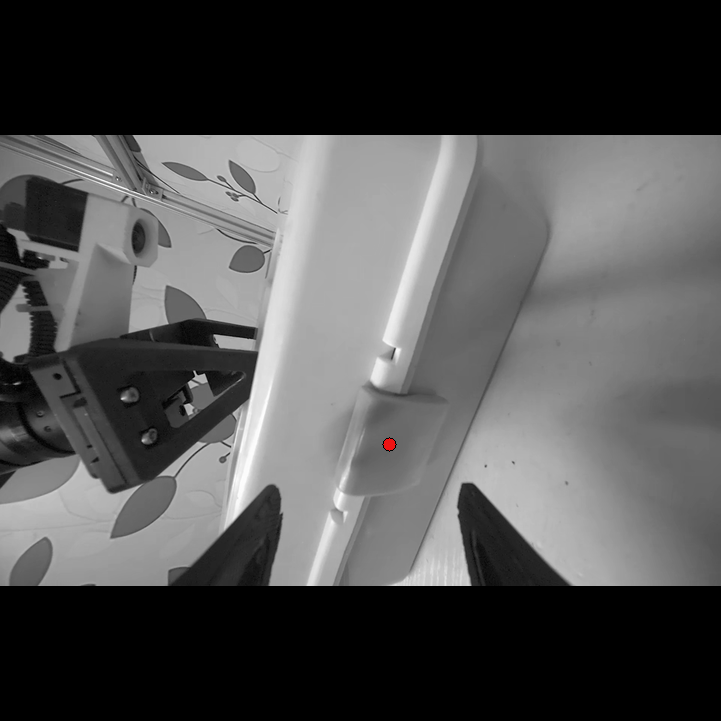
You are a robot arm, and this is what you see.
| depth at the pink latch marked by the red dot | 12.0 centimetres |
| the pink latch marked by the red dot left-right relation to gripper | right |
